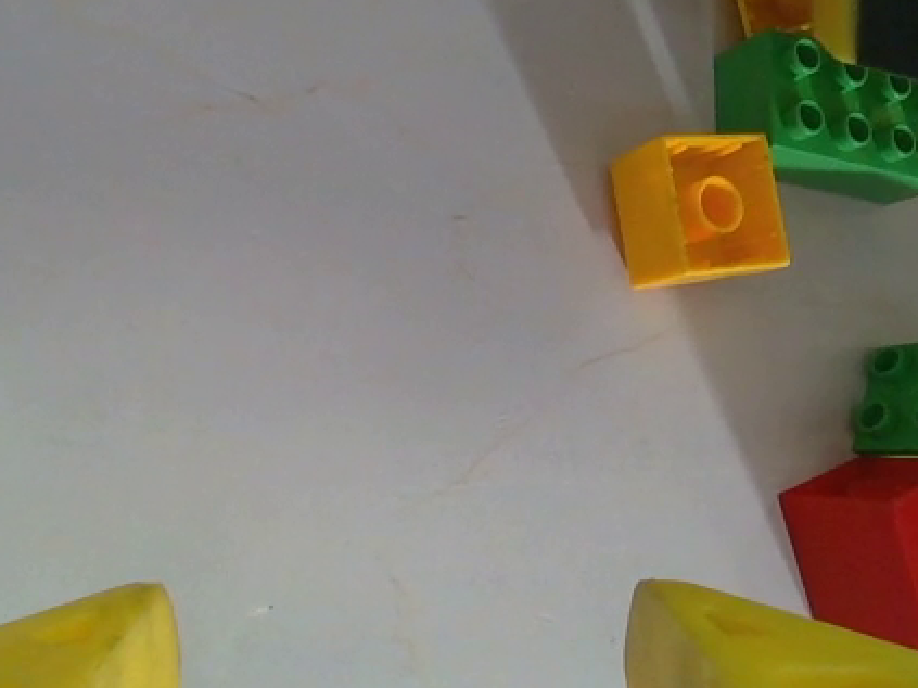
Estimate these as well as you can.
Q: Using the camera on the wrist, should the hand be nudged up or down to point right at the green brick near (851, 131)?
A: Up.
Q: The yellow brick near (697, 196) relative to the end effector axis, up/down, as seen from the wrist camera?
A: 0.5in up.
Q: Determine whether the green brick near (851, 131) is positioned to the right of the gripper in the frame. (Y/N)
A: Y.
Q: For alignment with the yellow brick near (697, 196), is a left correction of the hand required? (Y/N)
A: N.
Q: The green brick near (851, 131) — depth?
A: 8.4in.
